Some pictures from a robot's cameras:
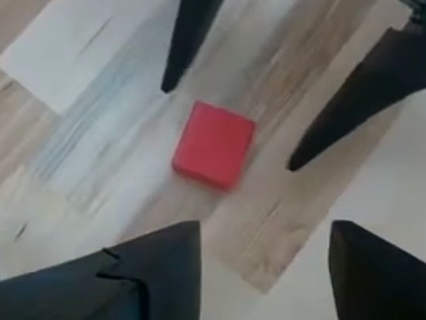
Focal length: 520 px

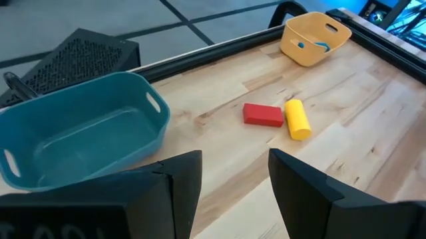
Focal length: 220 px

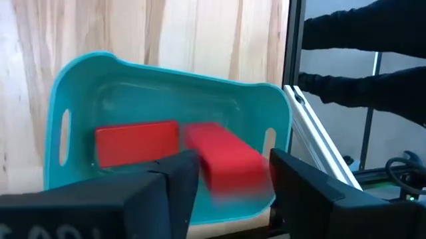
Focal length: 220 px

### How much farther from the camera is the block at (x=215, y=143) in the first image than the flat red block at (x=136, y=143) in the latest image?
0.055 m

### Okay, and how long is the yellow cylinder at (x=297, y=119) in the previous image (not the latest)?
approx. 0.068 m

